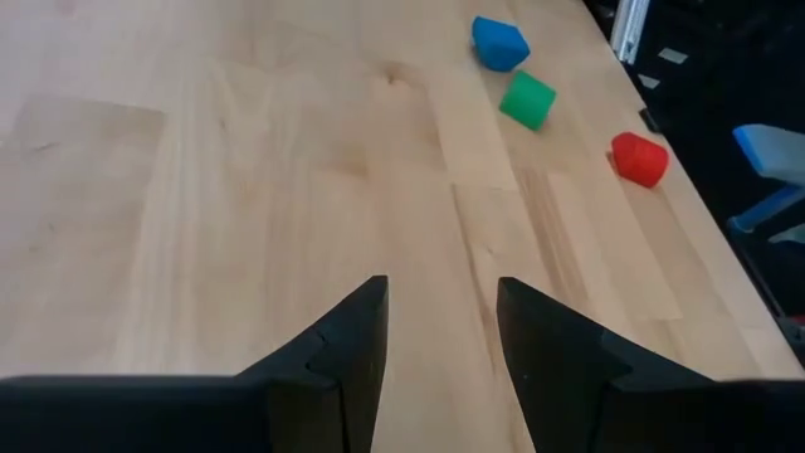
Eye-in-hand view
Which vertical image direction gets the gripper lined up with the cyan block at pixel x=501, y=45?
up

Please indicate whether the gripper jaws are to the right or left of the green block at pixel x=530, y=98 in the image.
left

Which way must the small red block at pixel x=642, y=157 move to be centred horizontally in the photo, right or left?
left

